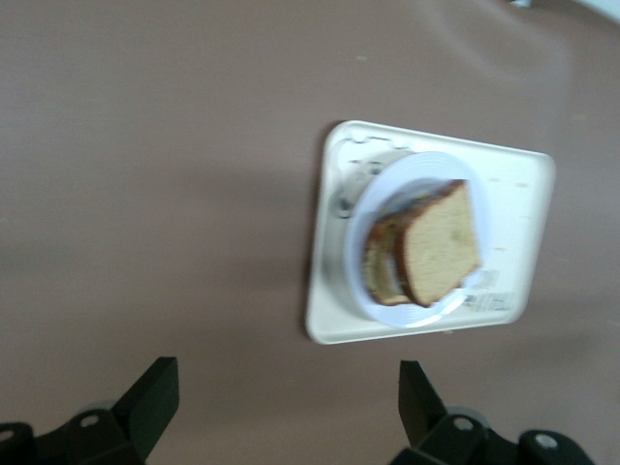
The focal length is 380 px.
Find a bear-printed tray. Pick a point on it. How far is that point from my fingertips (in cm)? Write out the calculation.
Where the fingertips would meet: at (289, 378), depth ~ 16.4 cm
Bear-printed tray: at (518, 232), depth ~ 57.9 cm
Forward = object depth - fingertip depth = 57.9 - 16.4 = 41.5 cm
Right of the fingertips ~ 33.0 cm
Down from the fingertips ~ -6.8 cm
Distance = sqrt(forward**2 + right**2 + down**2) = sqrt(41.5**2 + 33.0**2 + (-6.8)**2) = 53.5 cm
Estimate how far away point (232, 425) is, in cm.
44.5
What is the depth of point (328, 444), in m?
0.514
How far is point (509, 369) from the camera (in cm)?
64.8
